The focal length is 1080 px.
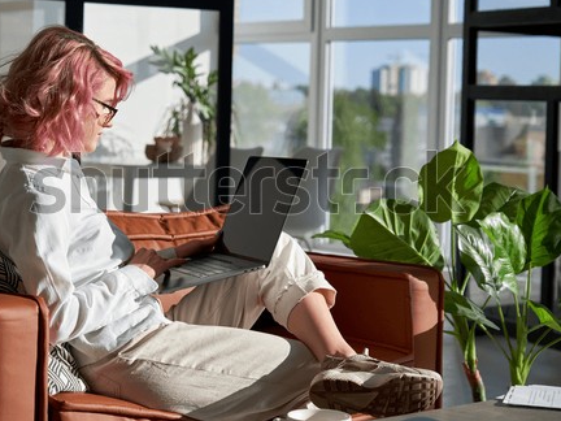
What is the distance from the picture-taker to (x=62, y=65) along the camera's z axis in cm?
257

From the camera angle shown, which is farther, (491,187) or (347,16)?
(347,16)

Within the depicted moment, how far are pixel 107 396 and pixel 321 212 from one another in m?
4.33

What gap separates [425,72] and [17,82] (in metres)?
5.66

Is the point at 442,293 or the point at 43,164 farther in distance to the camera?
the point at 442,293

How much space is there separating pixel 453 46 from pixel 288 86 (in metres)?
1.56

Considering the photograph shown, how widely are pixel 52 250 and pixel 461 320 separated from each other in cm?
174

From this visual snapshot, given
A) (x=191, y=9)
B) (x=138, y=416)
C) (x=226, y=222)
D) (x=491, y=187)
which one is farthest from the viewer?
(x=191, y=9)

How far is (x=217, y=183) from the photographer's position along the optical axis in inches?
210

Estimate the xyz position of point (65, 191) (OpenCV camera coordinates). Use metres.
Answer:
(-0.50, -0.04, 2.51)

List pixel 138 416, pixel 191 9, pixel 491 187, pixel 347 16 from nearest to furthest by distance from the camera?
pixel 138 416 < pixel 491 187 < pixel 191 9 < pixel 347 16

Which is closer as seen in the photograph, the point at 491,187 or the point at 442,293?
the point at 442,293

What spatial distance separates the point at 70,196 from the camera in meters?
2.54

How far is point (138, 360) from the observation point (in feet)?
8.24

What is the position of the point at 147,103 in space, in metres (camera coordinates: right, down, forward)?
(-0.63, -0.51, 5.11)

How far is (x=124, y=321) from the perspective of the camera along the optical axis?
2.58 metres

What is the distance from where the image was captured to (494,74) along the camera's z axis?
563 cm

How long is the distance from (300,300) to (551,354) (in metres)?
2.81

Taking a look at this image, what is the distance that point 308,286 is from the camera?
2825 mm

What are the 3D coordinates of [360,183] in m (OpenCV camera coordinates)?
(0.63, -0.21, 8.59)

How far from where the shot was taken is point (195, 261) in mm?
2782

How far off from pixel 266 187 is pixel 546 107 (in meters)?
2.82

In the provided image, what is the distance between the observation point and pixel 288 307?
2.79 m
